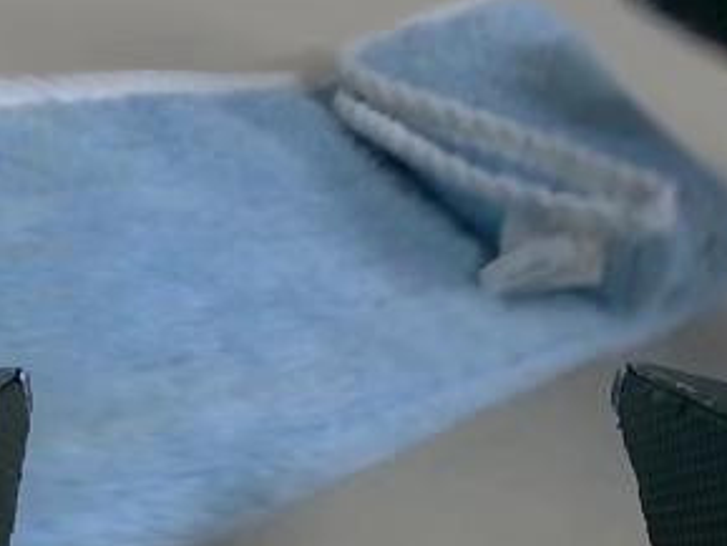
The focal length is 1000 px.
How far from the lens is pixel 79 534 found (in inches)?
5.20

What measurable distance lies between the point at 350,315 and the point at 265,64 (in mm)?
109

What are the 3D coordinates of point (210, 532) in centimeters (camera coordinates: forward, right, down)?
(14.5, -2.3, 3.9)

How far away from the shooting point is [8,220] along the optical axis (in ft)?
0.575

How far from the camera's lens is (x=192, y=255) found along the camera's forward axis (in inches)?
7.58

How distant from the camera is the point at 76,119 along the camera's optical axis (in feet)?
0.685

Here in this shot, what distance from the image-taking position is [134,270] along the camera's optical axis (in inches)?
7.10

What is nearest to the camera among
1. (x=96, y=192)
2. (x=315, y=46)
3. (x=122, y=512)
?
(x=122, y=512)

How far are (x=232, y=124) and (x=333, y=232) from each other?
3.9 cm

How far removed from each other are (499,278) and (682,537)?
148 mm

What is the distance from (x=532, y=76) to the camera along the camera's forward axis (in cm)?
31.7

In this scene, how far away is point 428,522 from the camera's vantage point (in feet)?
0.557

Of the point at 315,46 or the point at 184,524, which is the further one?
the point at 315,46

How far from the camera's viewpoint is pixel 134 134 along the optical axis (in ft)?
0.705

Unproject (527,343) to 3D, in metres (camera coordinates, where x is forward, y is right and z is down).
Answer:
(0.229, 0.036, 0.016)

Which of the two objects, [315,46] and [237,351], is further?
[315,46]

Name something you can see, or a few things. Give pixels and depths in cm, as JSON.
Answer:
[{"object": "whitish piping", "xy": [499, 162], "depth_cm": 26.5}]

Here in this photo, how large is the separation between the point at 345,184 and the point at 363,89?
3.9 centimetres
